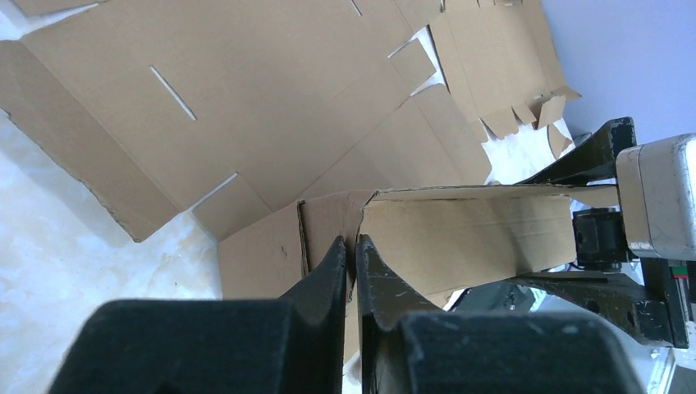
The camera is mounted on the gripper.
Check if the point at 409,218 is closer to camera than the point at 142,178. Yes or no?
Yes
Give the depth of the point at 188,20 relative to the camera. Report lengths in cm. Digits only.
33.9
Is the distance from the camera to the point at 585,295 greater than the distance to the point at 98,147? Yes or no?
No
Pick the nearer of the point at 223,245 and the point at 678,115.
point at 223,245
